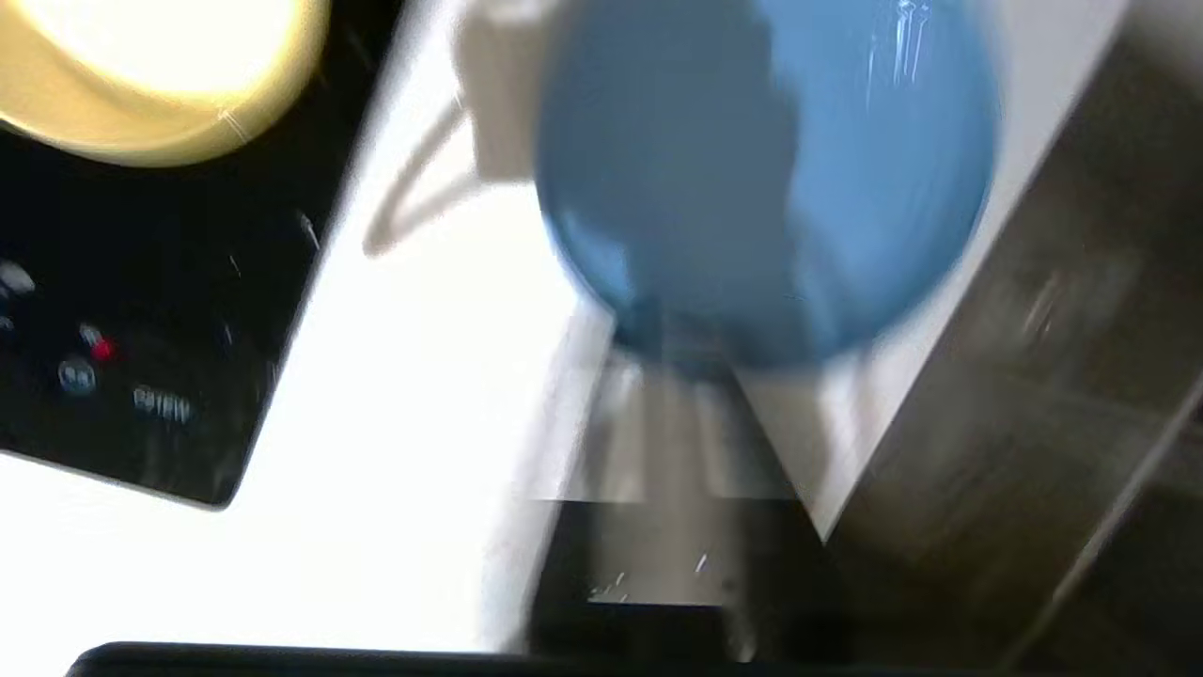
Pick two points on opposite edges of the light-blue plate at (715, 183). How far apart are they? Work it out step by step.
Physical size ≈ 20.1 cm
Edges: (537, 183), (990, 183)
Size in the image = 990 - 537 = 453 px
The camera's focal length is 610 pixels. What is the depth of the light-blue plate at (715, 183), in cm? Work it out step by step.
Distance = focal length · physical size / size in the image = 610 · 20.1 / 453 = 27.1 cm
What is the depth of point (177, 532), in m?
0.262
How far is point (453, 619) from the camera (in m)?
0.298
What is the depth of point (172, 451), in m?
0.253
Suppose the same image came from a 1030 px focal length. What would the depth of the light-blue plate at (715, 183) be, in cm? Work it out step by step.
Distance = focal length · physical size / size in the image = 1030 · 20.1 / 453 = 45.7 cm
